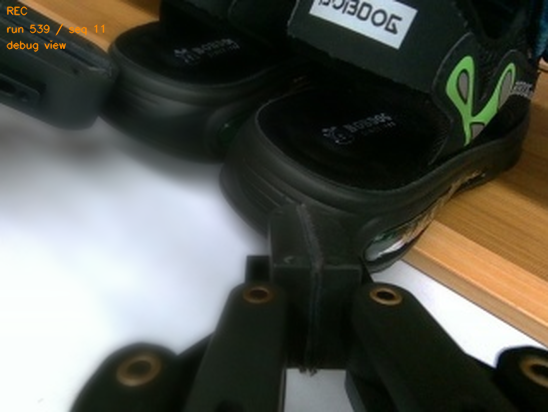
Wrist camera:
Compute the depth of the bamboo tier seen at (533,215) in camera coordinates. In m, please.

The camera is 0.171 m from the bamboo tier seen at (533,215).

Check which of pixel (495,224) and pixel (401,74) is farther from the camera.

The more distant is pixel (495,224).

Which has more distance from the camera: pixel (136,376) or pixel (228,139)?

Pixel (228,139) is the farther one.

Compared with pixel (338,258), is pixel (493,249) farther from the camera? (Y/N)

Y

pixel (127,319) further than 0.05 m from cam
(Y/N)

Y

